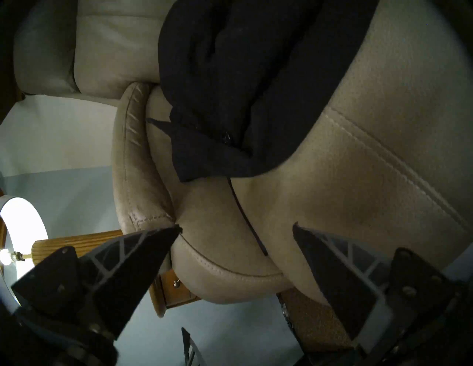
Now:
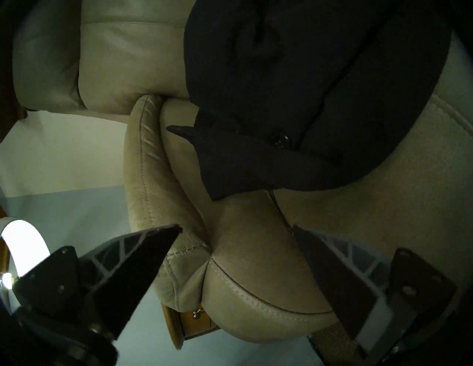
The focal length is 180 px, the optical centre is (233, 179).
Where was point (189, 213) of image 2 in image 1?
[159, 191]
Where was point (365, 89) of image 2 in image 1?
[277, 103]
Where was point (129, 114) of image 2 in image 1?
[119, 98]
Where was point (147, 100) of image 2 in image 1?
[135, 88]
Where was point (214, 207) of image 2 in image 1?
[182, 187]
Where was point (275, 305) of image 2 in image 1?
[220, 264]
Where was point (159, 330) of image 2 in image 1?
[145, 303]
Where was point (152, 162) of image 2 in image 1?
[133, 148]
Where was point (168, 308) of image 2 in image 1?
hidden
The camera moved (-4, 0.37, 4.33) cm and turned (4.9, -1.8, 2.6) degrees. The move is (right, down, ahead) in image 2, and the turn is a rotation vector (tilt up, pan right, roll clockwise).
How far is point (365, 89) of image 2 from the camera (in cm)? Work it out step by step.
Same point in image 1: (277, 103)
Lens distortion: too large to triangulate
Estimated depth: about 8.8 cm
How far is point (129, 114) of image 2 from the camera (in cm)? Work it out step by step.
Same point in image 1: (119, 98)
Lens distortion: too large to triangulate
Estimated depth: about 49.3 cm
